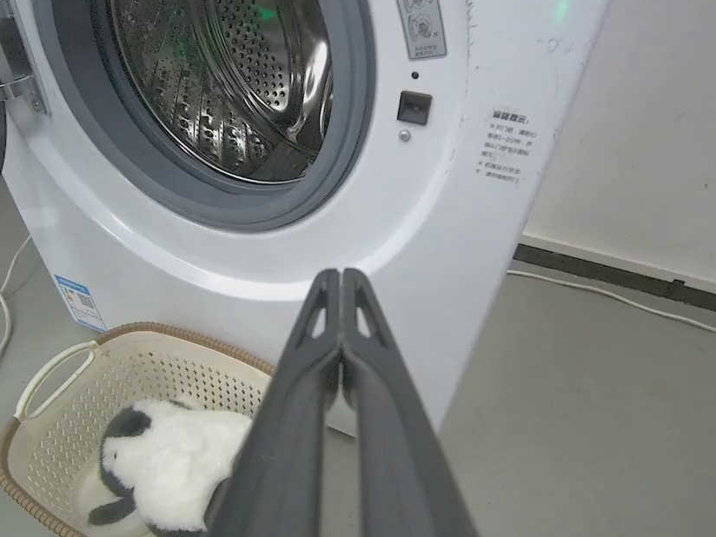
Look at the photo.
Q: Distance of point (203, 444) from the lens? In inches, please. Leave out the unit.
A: 18.3
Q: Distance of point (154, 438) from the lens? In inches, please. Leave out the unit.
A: 18.7
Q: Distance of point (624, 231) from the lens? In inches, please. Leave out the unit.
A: 32.9
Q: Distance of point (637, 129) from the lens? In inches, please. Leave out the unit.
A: 28.8
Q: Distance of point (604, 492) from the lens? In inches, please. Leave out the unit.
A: 23.6
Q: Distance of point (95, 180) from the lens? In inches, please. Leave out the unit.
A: 19.0
